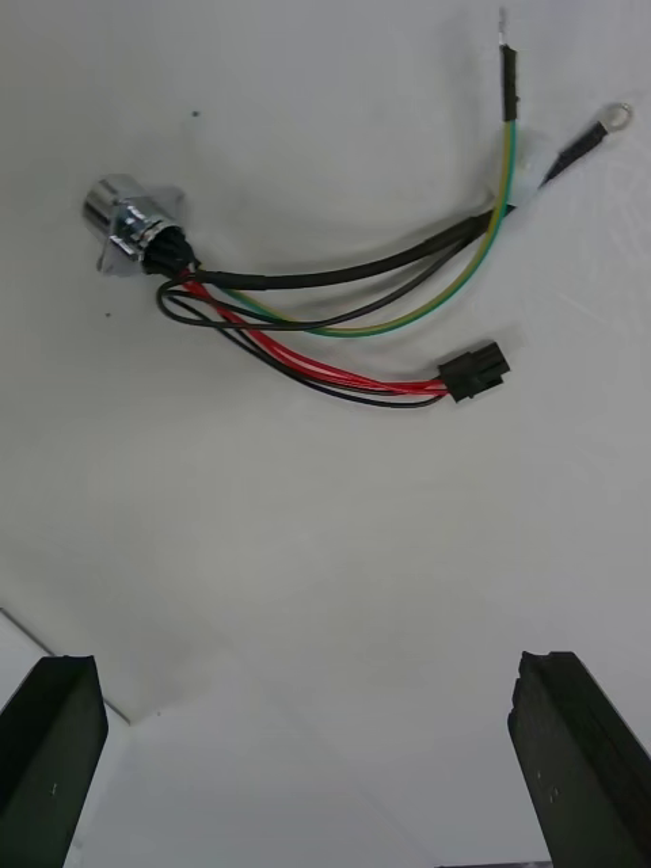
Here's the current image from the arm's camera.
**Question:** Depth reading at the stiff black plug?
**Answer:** 22.2 cm

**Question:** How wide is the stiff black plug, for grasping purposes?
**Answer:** 1.8 cm

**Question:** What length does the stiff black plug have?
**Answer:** 2.6 cm

